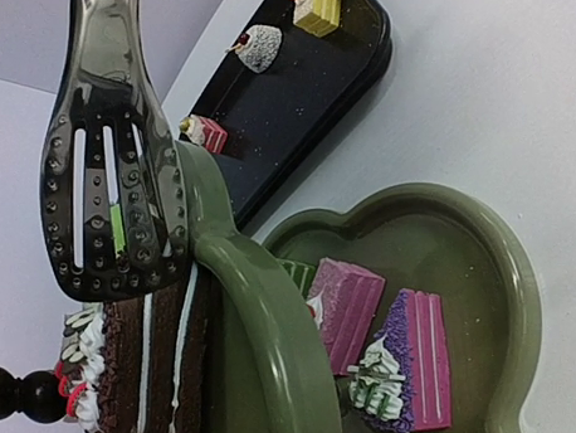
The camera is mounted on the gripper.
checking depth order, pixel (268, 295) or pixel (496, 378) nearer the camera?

Pixel (268, 295)

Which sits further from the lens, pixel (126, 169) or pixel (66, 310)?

Pixel (66, 310)

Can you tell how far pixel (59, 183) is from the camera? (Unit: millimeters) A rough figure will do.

112 mm

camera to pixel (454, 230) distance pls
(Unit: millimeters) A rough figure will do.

216 mm

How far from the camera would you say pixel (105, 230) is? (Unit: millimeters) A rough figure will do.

117 mm

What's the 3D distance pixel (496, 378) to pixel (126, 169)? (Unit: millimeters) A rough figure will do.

180 mm

